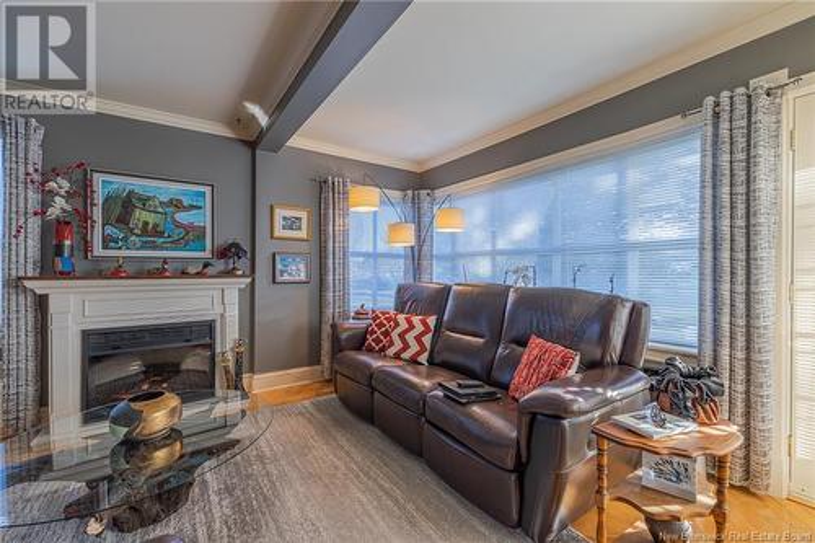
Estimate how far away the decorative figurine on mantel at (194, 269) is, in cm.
330.9
